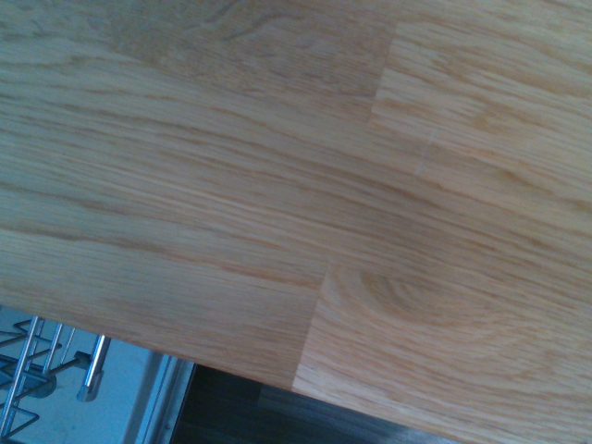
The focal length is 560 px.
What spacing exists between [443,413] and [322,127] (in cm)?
10.2

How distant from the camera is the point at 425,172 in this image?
0.183 m

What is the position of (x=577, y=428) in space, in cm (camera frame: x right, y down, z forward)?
(9.3, 7.0, 18.7)

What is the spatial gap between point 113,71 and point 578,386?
183 millimetres

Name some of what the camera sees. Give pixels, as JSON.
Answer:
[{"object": "wire rack", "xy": [36, 369]}]

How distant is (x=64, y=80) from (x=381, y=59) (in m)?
0.102

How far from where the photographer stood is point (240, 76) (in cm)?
18.1

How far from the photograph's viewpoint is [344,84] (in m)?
0.182

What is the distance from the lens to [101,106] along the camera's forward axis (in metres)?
0.181

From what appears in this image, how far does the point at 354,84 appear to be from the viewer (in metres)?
0.182

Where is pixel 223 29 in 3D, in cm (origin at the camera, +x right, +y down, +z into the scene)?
(-2.4, -6.0, 18.1)

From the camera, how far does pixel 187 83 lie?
18.1 centimetres

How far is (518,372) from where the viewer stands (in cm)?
18.6

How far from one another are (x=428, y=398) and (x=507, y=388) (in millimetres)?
26

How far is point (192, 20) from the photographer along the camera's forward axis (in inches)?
7.14
